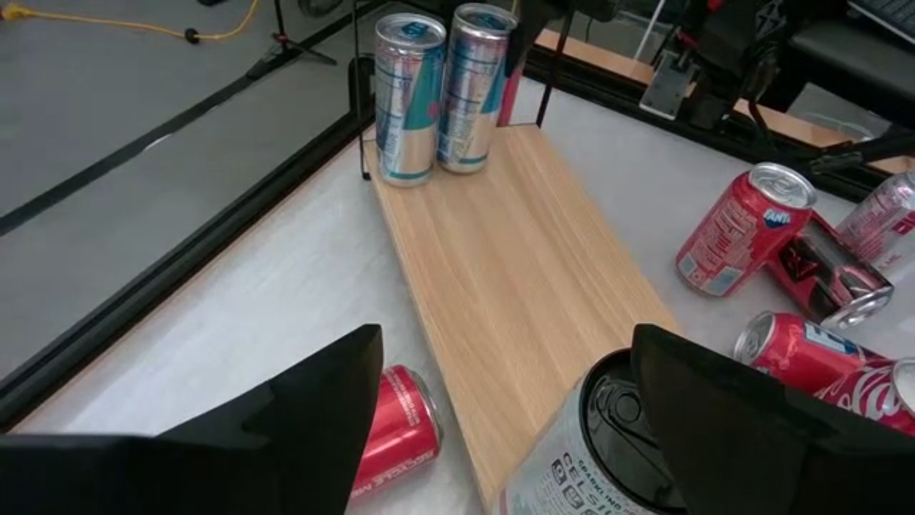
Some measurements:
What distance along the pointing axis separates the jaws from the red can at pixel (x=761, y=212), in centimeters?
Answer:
26.5
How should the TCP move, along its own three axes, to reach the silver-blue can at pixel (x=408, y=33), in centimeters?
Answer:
left: 5.0, up: 9.7, forward: 27.5
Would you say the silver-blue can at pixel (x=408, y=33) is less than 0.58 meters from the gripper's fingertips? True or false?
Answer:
True
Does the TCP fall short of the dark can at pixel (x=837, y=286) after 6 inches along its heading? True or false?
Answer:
True
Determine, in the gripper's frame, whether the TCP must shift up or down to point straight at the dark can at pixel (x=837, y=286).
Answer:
down
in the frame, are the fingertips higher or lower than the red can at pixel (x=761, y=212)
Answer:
Lower
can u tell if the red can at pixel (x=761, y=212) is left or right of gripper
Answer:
right
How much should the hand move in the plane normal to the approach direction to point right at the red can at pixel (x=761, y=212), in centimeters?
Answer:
right: 23.0, down: 3.3
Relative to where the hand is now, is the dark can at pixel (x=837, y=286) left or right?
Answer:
right
